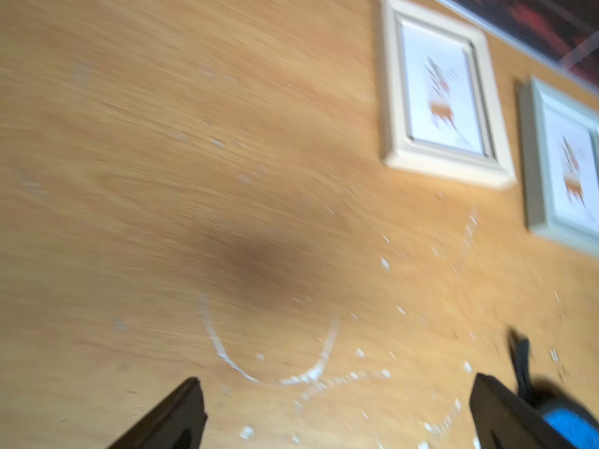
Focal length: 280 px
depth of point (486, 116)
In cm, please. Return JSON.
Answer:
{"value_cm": 29.8}
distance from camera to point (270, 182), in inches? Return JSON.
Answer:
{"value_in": 9.2}
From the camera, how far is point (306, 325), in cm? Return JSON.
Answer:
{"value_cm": 20.5}
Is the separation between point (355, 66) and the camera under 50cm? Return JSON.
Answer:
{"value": true}
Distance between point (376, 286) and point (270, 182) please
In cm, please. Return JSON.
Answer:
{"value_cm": 11.9}
